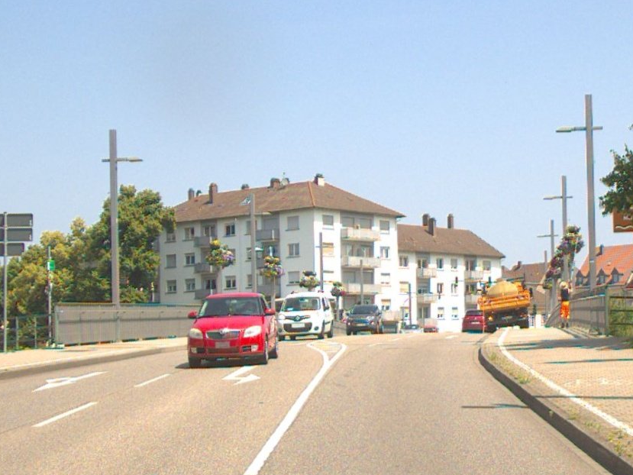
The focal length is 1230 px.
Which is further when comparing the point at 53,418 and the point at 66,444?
the point at 53,418

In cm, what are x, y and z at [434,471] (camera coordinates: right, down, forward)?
(105, 199, 1091)

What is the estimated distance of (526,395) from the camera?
1766 cm

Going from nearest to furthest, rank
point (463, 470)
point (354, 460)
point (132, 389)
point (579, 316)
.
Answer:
point (463, 470) → point (354, 460) → point (132, 389) → point (579, 316)

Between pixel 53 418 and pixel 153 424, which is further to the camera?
pixel 53 418

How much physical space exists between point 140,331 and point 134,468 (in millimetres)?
34540

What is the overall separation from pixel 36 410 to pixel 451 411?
19.4 feet

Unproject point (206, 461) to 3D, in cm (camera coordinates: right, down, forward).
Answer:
(-103, 200, 1155)

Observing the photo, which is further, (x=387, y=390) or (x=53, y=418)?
(x=387, y=390)

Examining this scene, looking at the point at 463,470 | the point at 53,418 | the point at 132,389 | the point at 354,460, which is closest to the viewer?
the point at 463,470

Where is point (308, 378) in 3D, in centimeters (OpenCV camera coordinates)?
(-15, 240, 2192)

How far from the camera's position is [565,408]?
14869 mm

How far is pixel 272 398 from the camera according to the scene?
1815 centimetres

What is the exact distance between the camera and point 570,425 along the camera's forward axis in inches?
542

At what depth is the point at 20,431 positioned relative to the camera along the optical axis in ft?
48.4

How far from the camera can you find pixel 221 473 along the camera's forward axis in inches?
426

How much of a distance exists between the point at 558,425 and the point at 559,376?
5149 mm

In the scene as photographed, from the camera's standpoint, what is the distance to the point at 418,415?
618 inches

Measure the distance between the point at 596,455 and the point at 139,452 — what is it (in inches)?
180

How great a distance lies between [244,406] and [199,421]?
213 centimetres

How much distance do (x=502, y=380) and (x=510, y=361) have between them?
2.89 m

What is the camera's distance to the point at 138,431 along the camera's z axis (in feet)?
47.1

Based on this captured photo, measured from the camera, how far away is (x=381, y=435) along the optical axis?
44.5 ft
